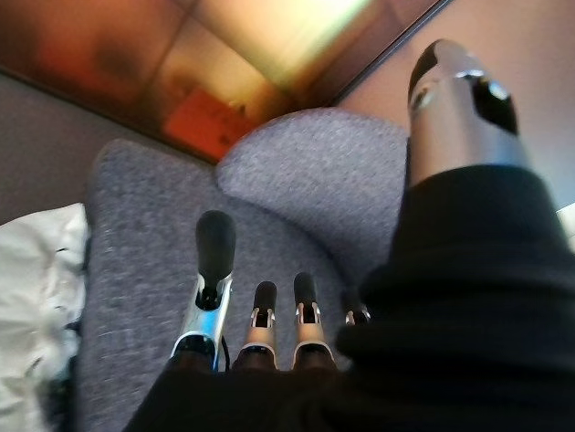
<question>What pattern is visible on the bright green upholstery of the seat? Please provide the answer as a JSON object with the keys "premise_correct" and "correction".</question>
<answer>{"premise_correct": false, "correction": "The upholstery is grey with a speckled texture, not bright green."}</answer>
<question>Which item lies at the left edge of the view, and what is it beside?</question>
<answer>A crumpled white cloth-like item lies beside the grey upholstered seat.</answer>
<question>farther from camera: the cushion at pixel (32, 299) or pixel (232, 20)?</question>
<answer>The farther one is pixel (232, 20).</answer>
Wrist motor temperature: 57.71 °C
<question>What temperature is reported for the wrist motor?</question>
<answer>The reported wrist motor temperature is 57.71 °C.</answer>
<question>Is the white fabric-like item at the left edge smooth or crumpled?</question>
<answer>Somewhat crumpled.</answer>
<question>I'd like the distance from the camera to pixel (330, 250).</question>
<answer>Roughly 72.4 cm from the viewpoint.</answer>
